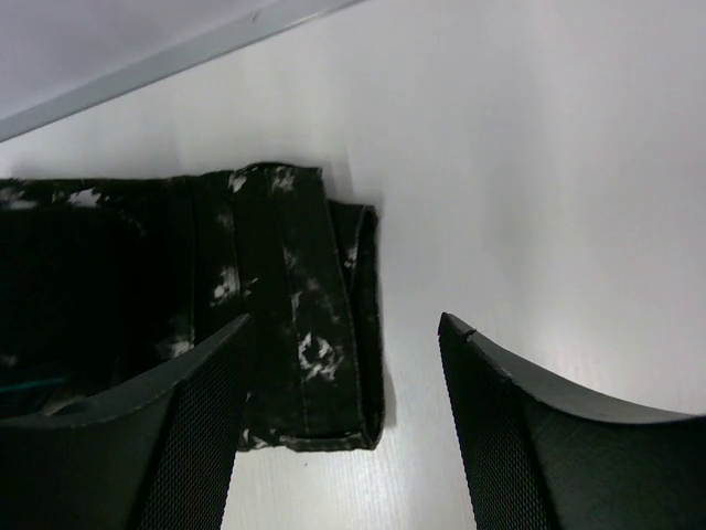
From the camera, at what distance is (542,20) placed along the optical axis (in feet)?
0.847

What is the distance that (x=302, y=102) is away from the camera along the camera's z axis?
1.042 feet

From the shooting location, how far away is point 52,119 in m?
0.421

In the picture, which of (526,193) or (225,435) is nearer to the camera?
(225,435)

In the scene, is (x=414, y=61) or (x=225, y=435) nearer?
(x=225, y=435)

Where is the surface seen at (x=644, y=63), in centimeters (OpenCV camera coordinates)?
(16.4, -11.3, 23.8)

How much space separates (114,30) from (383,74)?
224 mm

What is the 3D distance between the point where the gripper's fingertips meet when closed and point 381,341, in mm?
150

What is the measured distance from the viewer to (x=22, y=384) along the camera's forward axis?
224 millimetres

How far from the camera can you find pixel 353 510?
301mm

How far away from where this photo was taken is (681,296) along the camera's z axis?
0.231 m

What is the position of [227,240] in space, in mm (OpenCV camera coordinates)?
(-90, -19, 316)

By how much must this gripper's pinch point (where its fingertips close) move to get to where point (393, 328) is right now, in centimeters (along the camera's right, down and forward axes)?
(3.0, 2.1, 14.2)

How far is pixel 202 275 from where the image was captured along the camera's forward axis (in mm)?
328

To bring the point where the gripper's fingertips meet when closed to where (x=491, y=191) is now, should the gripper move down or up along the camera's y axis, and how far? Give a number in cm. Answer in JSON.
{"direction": "up", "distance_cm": 6.7}

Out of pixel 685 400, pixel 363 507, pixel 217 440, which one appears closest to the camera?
pixel 217 440

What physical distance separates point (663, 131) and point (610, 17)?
0.073 metres

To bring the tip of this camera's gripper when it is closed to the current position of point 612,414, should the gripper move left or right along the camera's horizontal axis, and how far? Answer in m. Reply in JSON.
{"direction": "right", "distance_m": 0.042}

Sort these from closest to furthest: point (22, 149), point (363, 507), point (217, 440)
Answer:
point (217, 440), point (363, 507), point (22, 149)

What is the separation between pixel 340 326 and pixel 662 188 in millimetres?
201

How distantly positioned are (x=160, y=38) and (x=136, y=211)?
148 millimetres

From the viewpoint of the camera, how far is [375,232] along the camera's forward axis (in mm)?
291

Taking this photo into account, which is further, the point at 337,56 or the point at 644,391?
the point at 337,56

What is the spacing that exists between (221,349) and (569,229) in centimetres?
21.8

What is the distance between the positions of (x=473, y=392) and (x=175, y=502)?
0.235 ft

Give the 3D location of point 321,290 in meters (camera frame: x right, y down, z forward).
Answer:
(-0.019, 0.016, 0.284)

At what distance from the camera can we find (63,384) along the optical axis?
0.241 m
